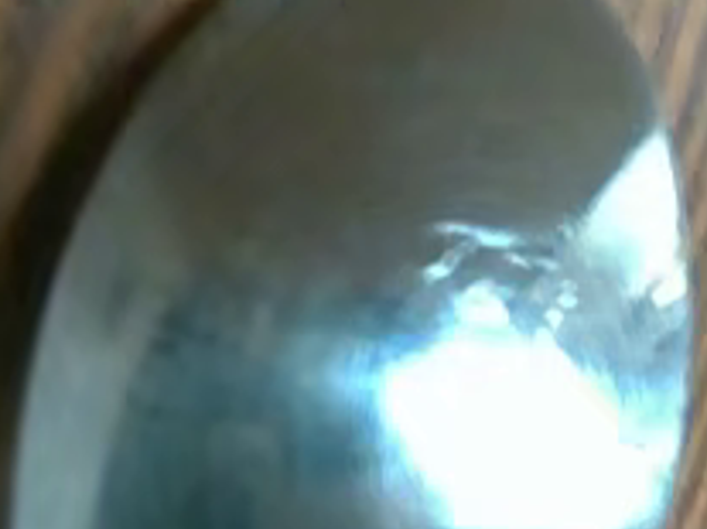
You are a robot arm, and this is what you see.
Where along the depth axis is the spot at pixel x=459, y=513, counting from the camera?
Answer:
It's about 74 mm away.
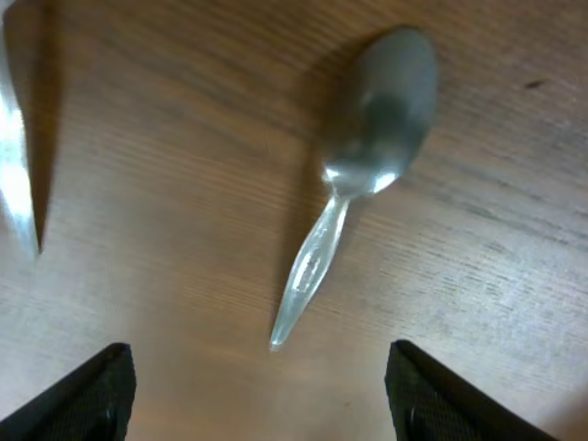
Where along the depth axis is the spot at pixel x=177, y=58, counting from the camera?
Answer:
It's about 113 mm away.
